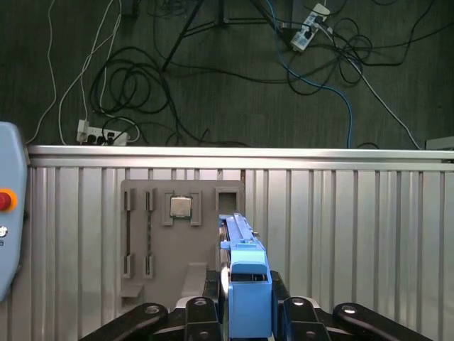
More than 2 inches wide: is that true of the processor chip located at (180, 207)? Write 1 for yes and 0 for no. 0
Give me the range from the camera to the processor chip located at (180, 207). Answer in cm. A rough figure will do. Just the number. 47
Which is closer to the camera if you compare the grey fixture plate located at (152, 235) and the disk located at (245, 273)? disk
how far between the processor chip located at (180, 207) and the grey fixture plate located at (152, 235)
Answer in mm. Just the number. 70
